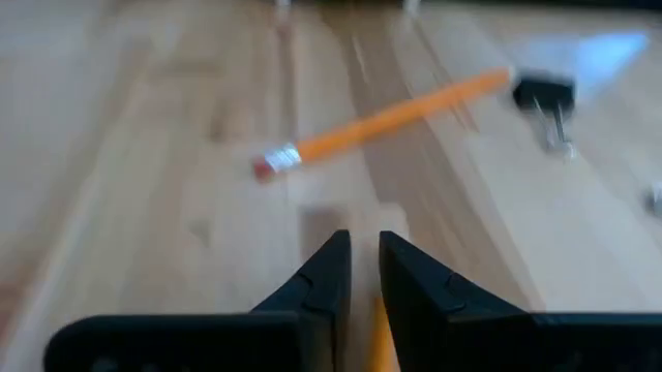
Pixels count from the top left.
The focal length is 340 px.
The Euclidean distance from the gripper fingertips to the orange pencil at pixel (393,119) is 0.096 m.
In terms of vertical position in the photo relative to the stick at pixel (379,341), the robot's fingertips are further up.
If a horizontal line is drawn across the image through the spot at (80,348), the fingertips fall above it.
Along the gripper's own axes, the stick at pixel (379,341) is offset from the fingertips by 0.003 m to the right, 0.029 m down and 0.012 m back.
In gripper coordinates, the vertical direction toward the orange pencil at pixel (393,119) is up.
